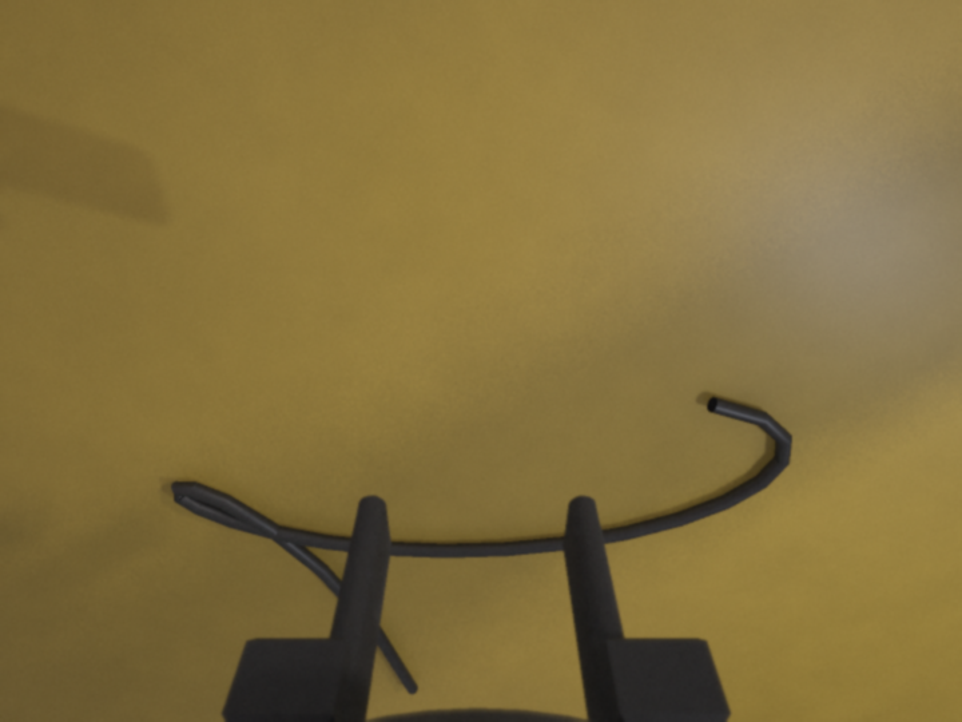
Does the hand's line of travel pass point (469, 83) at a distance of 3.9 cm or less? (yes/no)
no
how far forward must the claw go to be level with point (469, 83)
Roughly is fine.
around 10 cm
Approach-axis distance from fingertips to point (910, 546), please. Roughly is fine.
around 11 cm
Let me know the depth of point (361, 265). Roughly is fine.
around 20 cm
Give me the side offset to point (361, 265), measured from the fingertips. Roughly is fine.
left 4 cm
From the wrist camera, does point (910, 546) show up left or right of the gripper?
right
